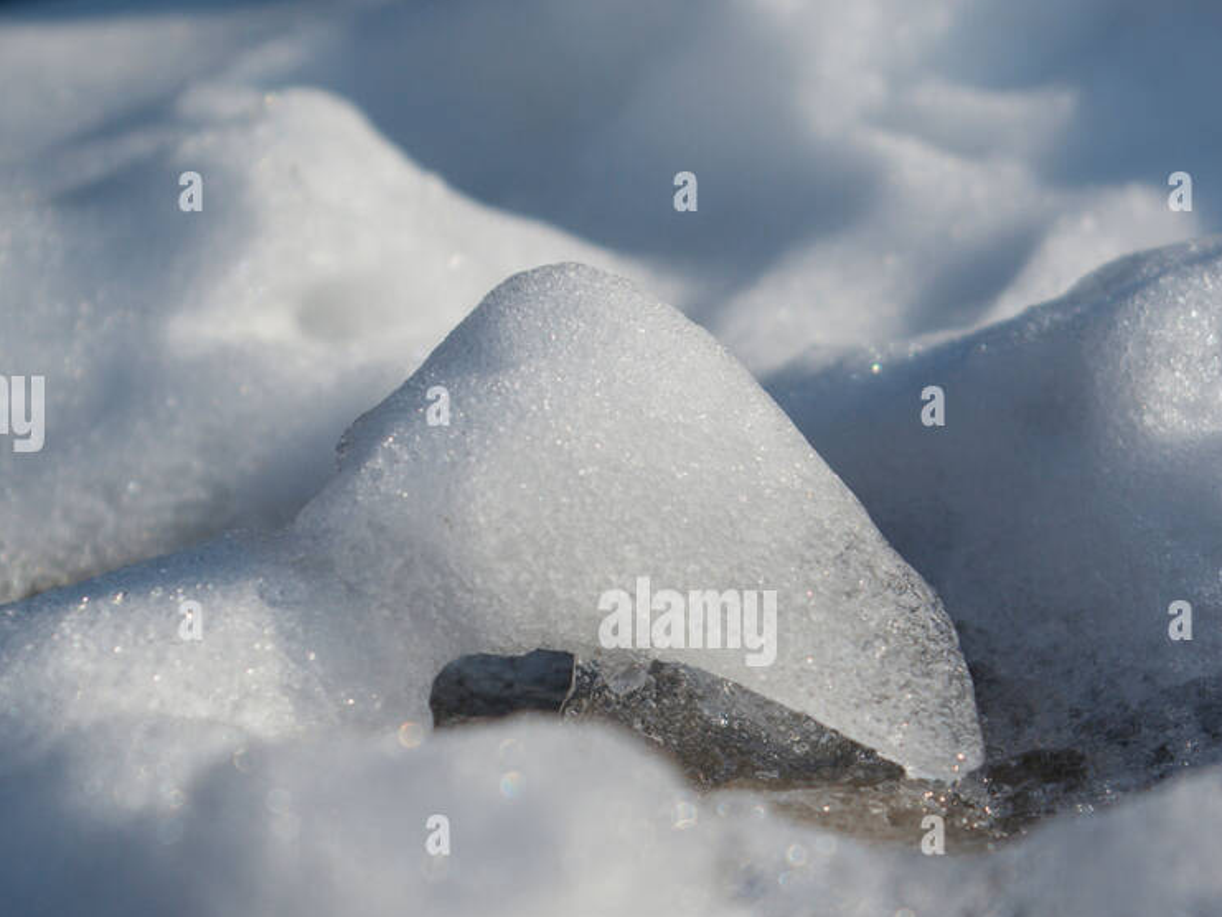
[request] At what distance from the camera does the translucent ice chunk near x=637, y=521 appear?
[reply] It's 18.7 in away.
[request] How long is it, the translucent ice chunk near x=637, y=521?
[reply] It's about 5.1 in long.
